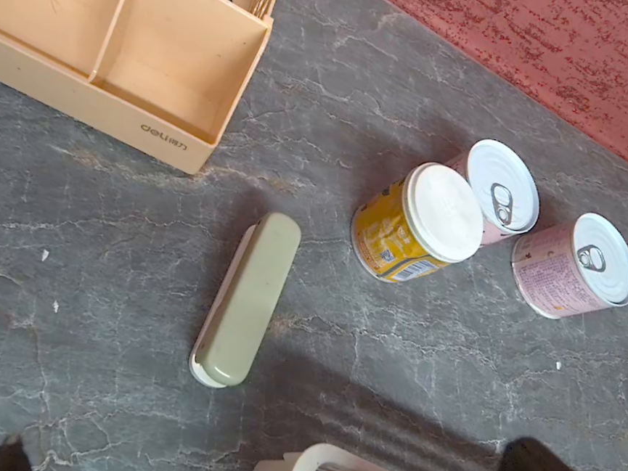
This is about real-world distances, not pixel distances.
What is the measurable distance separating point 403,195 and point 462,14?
30.8 cm

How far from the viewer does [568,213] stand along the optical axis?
547 mm

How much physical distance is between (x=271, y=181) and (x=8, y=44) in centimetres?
19.2

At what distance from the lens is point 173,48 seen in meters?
0.31

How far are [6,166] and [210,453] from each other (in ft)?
0.66

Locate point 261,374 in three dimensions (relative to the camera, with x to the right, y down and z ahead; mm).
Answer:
(-36, 83, 324)

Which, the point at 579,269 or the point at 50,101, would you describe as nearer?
the point at 50,101

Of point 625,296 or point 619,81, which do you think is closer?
point 625,296

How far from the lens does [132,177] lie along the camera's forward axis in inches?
12.38

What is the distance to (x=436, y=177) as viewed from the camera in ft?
1.15

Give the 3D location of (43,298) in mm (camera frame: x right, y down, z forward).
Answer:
(-155, 33, 269)

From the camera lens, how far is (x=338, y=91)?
1.421 feet

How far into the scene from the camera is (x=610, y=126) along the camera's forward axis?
64.1cm

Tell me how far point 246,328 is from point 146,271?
7.4 centimetres

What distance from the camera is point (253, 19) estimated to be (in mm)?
281

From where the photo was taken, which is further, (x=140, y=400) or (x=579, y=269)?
(x=579, y=269)

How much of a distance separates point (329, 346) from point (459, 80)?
12.55 inches

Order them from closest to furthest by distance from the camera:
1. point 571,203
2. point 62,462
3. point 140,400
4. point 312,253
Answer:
point 62,462
point 140,400
point 312,253
point 571,203

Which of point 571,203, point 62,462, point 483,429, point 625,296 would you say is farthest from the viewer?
point 571,203

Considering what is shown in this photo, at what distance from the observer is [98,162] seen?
12.01 inches

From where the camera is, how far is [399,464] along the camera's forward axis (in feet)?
1.17

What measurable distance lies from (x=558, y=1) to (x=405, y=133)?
0.728 feet

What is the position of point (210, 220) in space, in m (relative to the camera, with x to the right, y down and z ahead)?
(-0.073, -0.011, 0.335)
